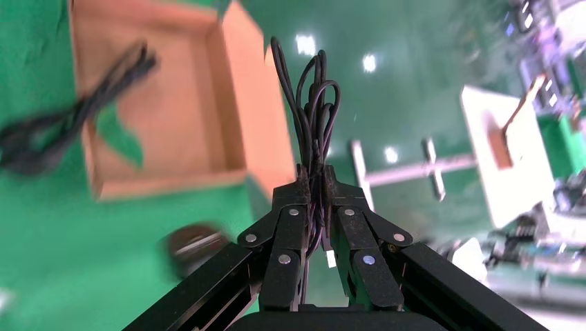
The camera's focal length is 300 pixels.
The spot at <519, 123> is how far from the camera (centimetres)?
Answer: 142.4 centimetres.
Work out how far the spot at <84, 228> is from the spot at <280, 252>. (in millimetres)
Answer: roughly 321 millimetres
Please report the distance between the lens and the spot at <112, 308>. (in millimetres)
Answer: Roughly 322 millimetres.
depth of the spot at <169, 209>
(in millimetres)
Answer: Its depth is about 380 millimetres.
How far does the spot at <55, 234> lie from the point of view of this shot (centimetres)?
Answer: 30.5 centimetres from the camera.
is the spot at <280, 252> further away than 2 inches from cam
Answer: yes
